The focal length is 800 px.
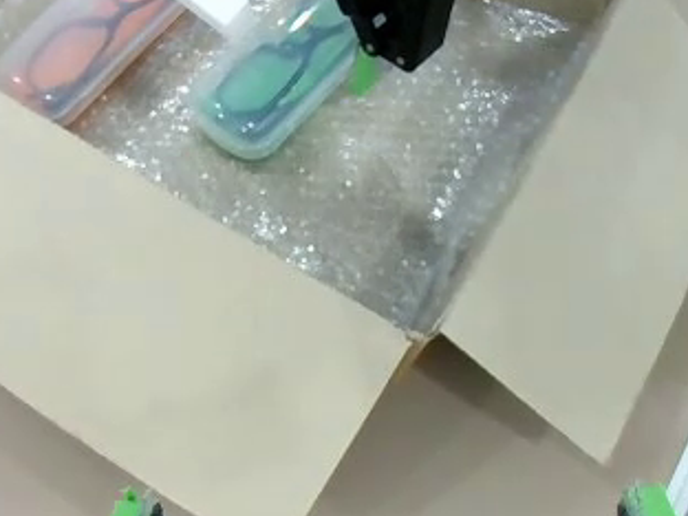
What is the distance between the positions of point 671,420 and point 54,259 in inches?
13.80

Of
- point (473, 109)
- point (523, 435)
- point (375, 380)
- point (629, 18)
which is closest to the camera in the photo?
point (375, 380)

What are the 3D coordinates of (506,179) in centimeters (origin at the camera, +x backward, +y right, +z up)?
(-41.4, 8.5, 4.2)

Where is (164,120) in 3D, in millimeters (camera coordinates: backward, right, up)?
(-458, -106, 81)

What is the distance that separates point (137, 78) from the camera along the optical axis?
1.525 feet

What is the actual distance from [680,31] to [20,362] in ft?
1.303

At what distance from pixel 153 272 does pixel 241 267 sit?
0.042 m

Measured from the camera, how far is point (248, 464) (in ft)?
1.169

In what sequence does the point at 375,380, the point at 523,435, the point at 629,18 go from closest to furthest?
1. the point at 375,380
2. the point at 629,18
3. the point at 523,435

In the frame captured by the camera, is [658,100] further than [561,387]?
Yes

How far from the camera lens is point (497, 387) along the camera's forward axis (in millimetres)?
435

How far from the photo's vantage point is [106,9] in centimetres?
45.2

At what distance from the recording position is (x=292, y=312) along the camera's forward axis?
1.130 ft

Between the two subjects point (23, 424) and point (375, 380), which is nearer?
point (375, 380)

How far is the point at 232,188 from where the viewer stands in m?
0.450

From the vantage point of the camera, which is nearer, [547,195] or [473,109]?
[547,195]

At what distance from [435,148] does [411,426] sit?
16.3 cm

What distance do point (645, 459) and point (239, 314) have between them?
249mm

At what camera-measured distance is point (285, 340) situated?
34.6 cm

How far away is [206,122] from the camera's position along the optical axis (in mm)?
450

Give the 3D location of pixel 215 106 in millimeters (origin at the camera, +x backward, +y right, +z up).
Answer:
(-450, -74, 87)

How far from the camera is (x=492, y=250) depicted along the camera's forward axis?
1.131 feet

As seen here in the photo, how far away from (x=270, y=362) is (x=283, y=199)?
129 millimetres
